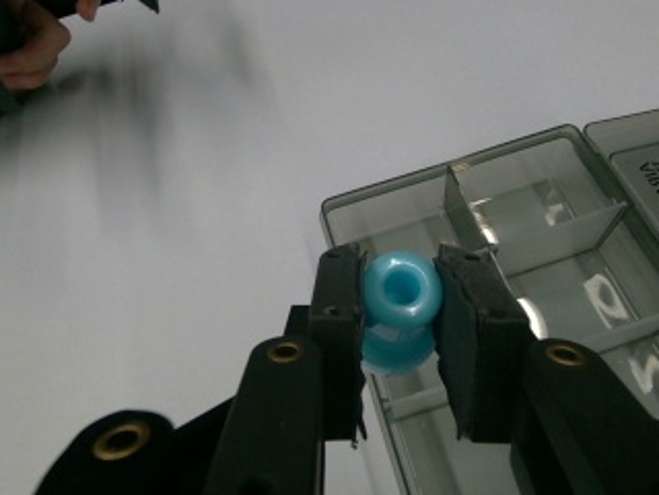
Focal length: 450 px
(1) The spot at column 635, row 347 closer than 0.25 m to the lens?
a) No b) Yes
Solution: b
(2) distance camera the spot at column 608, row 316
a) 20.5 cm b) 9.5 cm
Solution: a
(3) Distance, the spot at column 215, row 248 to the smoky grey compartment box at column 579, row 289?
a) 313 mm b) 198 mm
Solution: b
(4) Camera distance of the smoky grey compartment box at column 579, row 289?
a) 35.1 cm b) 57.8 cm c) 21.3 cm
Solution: c
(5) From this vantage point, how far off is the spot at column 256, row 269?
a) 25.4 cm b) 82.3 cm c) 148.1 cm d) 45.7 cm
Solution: a
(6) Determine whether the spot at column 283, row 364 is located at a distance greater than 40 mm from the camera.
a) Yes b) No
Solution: a
